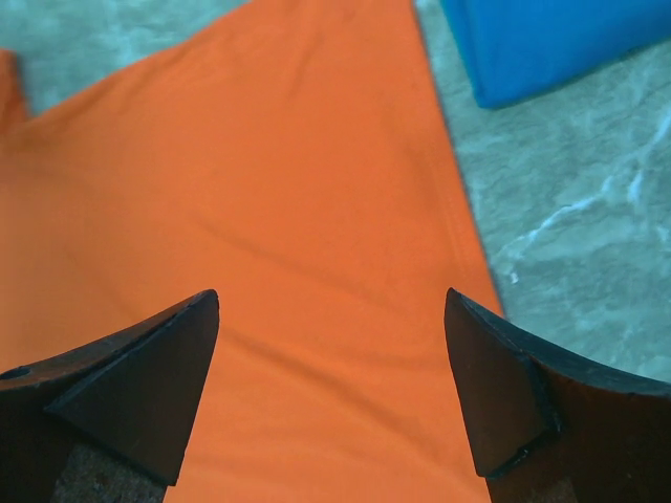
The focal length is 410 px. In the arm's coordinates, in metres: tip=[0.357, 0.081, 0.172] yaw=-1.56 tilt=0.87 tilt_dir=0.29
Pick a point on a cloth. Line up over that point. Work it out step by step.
Cloth: pixel (266, 162)
Spot straight below the gripper: (410, 264)
Error right in the image ≈ -0.115 m
Error up in the image ≈ 0.080 m
Image right, in the arm's axes = (cos(yaw), sin(yaw)) = (cos(-1.56), sin(-1.56)) = (0.011, -1.000)
Image up, in the arm's axes = (-sin(yaw), cos(yaw)) = (1.000, 0.011)
Move = error right × image right + error up × image up = -0.115 × (0.011, -1.000) + 0.080 × (1.000, 0.011) = (0.079, 0.116) m
Target = tip + move = (0.357, 0.081) + (0.079, 0.116) = (0.436, 0.197) m
Length of the move = √(0.079² + 0.116²) = 0.140 m
Lined up before moving (within 0.02 m)? 0.140 ≥ 0.02, so no
